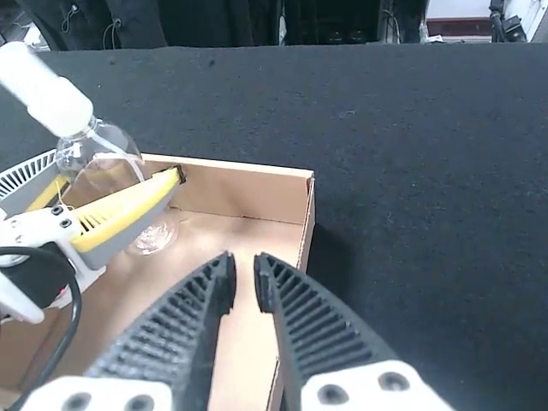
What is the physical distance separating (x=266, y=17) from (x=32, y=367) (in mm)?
804

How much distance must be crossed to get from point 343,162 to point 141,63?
0.250 meters

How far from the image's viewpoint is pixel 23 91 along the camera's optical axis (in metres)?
0.179

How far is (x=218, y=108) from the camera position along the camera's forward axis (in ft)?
1.175

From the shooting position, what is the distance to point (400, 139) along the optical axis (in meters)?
0.317

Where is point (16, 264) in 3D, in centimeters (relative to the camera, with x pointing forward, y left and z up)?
(17.4, 11.9, -2.6)

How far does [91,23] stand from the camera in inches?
20.28

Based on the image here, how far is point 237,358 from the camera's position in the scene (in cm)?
22.7

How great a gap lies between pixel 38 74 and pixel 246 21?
2.178ft

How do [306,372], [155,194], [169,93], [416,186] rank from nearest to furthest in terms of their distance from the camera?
[306,372] < [155,194] < [416,186] < [169,93]

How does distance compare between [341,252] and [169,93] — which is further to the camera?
[169,93]

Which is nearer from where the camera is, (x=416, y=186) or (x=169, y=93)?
(x=416, y=186)

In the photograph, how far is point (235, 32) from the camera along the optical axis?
30.53 inches

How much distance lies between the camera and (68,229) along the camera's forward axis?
18.9cm

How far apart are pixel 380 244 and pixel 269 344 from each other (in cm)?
9.9

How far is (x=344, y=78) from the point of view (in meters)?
0.367

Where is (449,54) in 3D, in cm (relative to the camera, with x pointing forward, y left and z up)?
(37.3, -16.3, 14.6)

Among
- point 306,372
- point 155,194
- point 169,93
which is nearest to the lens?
point 306,372

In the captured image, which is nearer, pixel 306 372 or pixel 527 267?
pixel 306 372

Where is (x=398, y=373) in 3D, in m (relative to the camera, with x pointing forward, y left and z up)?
(0.081, -0.025, -0.035)

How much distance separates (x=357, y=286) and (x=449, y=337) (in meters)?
0.059

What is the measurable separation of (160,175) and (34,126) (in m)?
0.218

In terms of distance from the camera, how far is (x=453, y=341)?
0.223 metres
